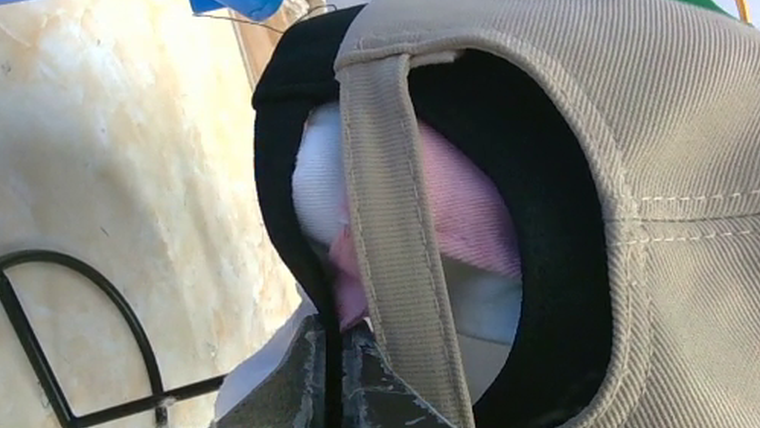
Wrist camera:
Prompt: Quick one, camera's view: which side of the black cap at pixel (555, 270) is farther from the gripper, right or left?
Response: Right.

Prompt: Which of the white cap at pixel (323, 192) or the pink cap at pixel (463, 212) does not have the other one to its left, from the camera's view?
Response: The white cap.

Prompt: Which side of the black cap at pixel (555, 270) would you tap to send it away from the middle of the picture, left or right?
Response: Left.

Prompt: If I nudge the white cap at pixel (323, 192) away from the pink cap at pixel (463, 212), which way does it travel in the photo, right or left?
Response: Left.

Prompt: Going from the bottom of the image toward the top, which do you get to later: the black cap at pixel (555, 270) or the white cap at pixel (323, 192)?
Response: The white cap.

